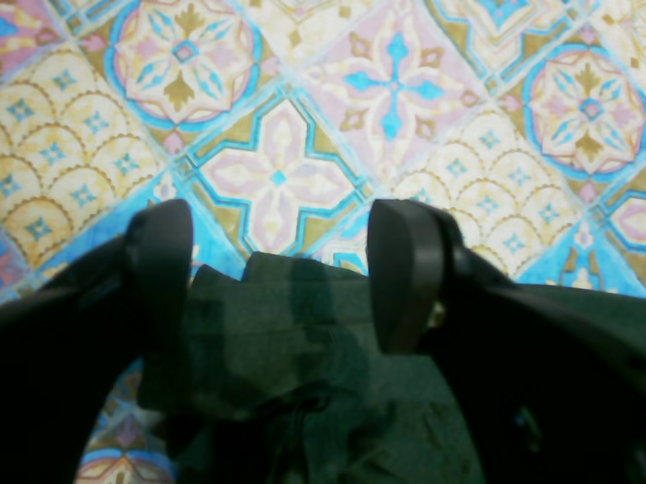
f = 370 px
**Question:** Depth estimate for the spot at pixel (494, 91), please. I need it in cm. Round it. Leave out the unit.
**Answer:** 23

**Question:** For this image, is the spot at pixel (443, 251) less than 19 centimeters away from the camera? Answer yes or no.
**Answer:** Yes.

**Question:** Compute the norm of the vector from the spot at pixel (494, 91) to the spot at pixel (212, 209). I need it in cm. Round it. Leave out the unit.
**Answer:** 18

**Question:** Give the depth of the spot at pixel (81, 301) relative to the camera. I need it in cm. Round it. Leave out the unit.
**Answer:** 6

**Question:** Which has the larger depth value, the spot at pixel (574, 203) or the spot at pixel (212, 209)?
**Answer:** spot at pixel (574, 203)

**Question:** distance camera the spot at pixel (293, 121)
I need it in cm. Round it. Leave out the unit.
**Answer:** 21

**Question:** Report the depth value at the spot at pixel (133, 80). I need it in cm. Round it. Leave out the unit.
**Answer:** 20

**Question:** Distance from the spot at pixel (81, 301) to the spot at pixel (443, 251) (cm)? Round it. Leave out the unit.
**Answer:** 7

